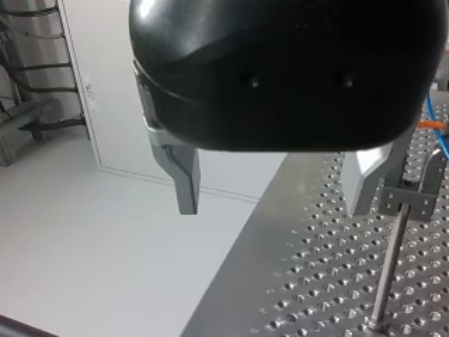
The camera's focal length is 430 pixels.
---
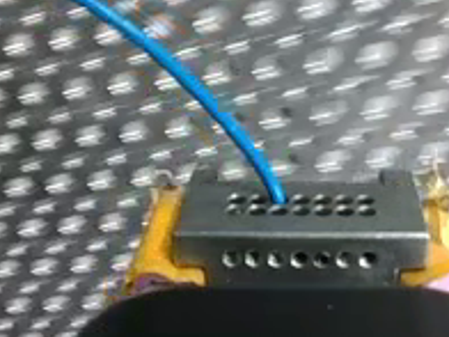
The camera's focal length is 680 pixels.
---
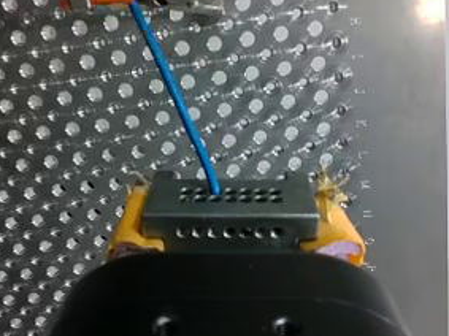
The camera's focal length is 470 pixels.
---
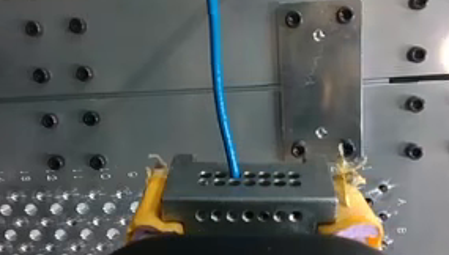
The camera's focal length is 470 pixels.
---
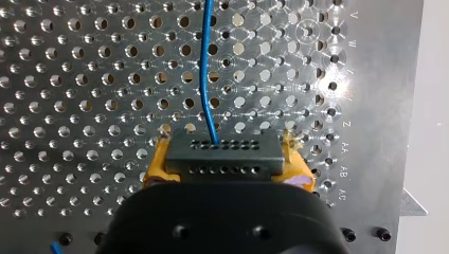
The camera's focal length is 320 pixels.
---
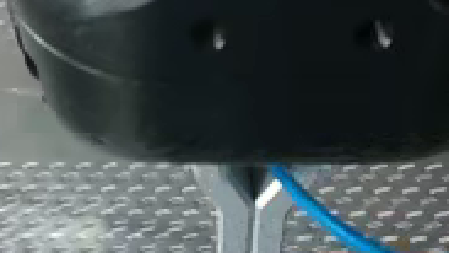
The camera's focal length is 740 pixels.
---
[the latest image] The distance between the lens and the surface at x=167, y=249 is 1.7 ft.
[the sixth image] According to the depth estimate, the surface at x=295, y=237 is 1.7 ft from the camera.
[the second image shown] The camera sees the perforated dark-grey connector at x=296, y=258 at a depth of 0.4 ft.
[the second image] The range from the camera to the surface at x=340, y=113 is 0.8 ft.
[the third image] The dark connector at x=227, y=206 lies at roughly 0.4 ft from the camera.
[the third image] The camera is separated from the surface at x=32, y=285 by 1.1 ft.
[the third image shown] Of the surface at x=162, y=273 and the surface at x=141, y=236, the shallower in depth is the surface at x=162, y=273.
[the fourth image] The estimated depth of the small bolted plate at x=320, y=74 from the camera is 1.0 ft.
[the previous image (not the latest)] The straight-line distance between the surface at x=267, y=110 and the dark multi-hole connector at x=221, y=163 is 0.5 ft.
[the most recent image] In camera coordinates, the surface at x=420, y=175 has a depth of 1.8 ft.
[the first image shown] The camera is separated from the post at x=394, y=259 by 0.9 ft.
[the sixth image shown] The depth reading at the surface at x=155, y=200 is 1.8 ft.
